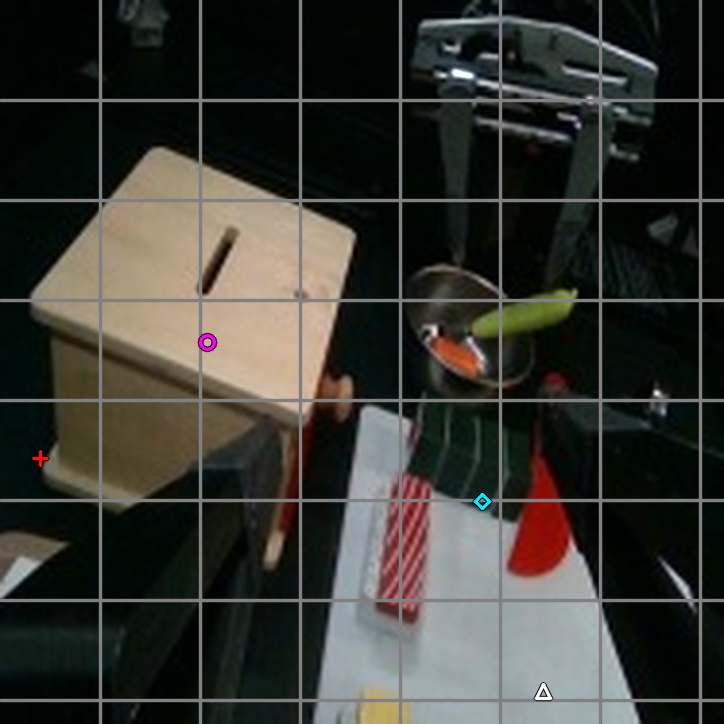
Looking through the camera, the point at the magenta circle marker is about 0.34m away.
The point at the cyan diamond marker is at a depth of 0.46m.
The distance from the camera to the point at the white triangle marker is 0.39m.
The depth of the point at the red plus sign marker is 0.41m.
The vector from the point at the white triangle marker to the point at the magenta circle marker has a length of 0.27m.
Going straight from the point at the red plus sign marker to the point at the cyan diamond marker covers 0.31m.
